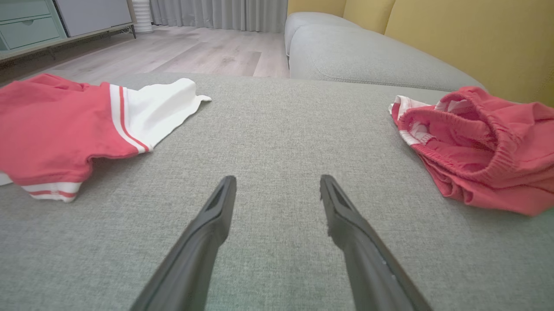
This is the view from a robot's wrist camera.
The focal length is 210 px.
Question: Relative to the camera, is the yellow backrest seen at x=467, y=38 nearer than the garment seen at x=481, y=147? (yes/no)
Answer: No.

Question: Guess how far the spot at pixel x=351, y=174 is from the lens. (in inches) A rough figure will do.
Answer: Approximately 7 in.

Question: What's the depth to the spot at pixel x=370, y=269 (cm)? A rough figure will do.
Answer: Maybe 6 cm.

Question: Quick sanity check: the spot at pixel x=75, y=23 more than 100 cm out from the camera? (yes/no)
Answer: Yes.

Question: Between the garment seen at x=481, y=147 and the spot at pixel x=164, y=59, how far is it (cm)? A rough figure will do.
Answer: It's about 210 cm.

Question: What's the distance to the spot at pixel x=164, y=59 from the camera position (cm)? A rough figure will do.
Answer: Around 173 cm.

